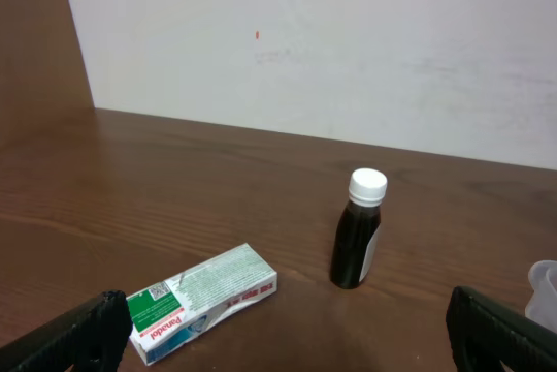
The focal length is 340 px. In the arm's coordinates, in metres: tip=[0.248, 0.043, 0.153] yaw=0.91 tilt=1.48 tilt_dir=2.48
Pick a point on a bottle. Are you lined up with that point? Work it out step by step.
Bottle: at (357, 230)
Going straight down, the gripper lands: below the picture
Gap right in the picture ≈ 0.071 m
Gap up in the picture ≈ 0.161 m
Picture right, in the arm's axes = (cos(yaw), sin(yaw)) = (cos(0.91), sin(0.91)) = (0.614, 0.790)
Picture up, in the arm's axes = (-sin(yaw), cos(yaw)) = (-0.790, 0.614)
Move = gap right · picture right + gap up · picture up = 0.071 · (0.614, 0.790) + 0.161 · (-0.790, 0.614) = (-0.084, 0.155) m
New position = tip + move = (0.248, 0.043) + (-0.084, 0.155) = (0.164, 0.198) m
Length of the move = √((-0.084)² + 0.155²) = 0.176 m
Lined up (within 0.02 m)? 0.176 ≥ 0.02, so no
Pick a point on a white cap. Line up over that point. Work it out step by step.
White cap: at (368, 180)
Going straight down, the gripper lands: below the picture
Gap right in the picture ≈ 0.074 m
Gap up in the picture ≈ 0.170 m
Picture right, in the arm's axes = (cos(yaw), sin(yaw)) = (cos(0.91), sin(0.91)) = (0.614, 0.790)
Picture up, in the arm's axes = (-sin(yaw), cos(yaw)) = (-0.790, 0.614)
Move = gap right · picture right + gap up · picture up = 0.074 · (0.614, 0.790) + 0.170 · (-0.790, 0.614) = (-0.089, 0.163) m
New position = tip + move = (0.248, 0.043) + (-0.089, 0.163) = (0.159, 0.206) m
Length of the move = √((-0.089)² + 0.163²) = 0.186 m
Already lined up (within 0.02 m)? 0.186 ≥ 0.02, so no
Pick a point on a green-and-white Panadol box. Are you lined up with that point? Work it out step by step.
Green-and-white Panadol box: at (181, 306)
Going straight down, the gripper lands: below the picture
Gap right in the picture ≈ -0.067 m
Gap up in the picture ≈ 0.106 m
Picture right, in the arm's axes = (cos(yaw), sin(yaw)) = (cos(0.91), sin(0.91)) = (0.614, 0.790)
Picture up, in the arm's axes = (-sin(yaw), cos(yaw)) = (-0.790, 0.614)
Move = gap right · picture right + gap up · picture up = -0.067 · (0.614, 0.790) + 0.106 · (-0.790, 0.614) = (-0.125, 0.012) m
New position = tip + move = (0.248, 0.043) + (-0.125, 0.012) = (0.123, 0.055) m
Length of the move = √((-0.125)² + 0.012²) = 0.126 m
Lined up (within 0.02 m)? 0.126 ≥ 0.02, so no
